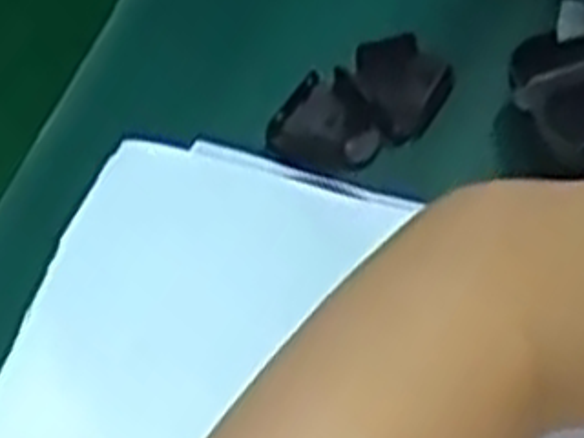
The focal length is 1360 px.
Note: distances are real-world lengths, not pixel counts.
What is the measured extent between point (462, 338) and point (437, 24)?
19.7 cm

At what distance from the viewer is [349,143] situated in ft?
1.626

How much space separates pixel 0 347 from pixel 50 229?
4.6 cm

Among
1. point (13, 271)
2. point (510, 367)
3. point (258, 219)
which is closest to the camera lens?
point (510, 367)

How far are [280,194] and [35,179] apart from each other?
4.45 inches

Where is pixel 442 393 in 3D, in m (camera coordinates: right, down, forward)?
(0.039, 0.045, 0.349)

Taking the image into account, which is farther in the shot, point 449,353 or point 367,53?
point 367,53

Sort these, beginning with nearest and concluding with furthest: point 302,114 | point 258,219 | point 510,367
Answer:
point 510,367
point 258,219
point 302,114

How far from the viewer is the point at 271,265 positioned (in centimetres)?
38.2

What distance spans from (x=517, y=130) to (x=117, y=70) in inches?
5.91

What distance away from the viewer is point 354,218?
404 mm

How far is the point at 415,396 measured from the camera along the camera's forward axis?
35.0 cm

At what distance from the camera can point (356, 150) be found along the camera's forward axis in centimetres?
49.7

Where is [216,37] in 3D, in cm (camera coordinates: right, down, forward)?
(-2.8, -6.7, 50.5)

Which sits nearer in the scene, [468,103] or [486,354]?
[486,354]

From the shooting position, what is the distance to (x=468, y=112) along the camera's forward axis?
0.507 metres

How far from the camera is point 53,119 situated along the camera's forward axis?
1.667ft

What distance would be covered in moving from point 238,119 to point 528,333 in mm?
185

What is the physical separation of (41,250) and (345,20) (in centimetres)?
14.9

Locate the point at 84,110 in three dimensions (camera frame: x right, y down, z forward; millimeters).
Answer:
(-77, -40, 507)

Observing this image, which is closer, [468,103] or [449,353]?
[449,353]

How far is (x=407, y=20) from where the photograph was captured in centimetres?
51.5

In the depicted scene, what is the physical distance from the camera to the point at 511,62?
0.500 meters
